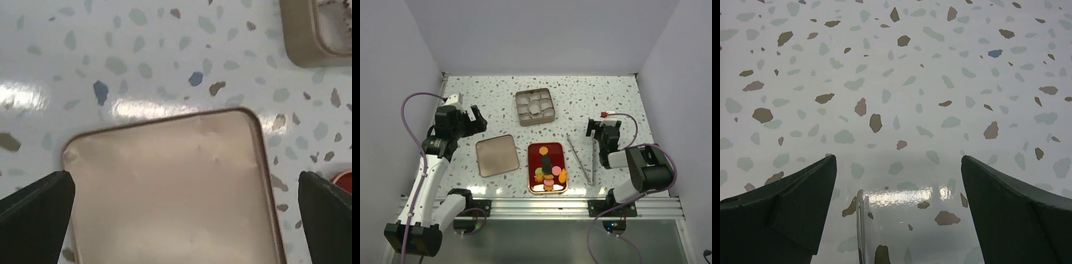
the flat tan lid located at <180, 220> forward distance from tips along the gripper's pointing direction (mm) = 81
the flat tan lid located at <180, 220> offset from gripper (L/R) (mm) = left 14
